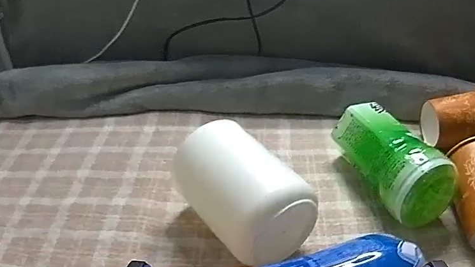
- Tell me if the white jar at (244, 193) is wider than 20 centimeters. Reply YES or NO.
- NO
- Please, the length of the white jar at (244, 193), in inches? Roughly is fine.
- 5 inches
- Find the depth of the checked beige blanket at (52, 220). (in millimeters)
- 287 millimeters
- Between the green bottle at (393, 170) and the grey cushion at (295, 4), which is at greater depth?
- the grey cushion
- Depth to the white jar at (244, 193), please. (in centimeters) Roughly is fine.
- 25 centimeters
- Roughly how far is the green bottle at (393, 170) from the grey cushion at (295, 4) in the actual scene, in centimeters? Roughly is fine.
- 23 centimeters
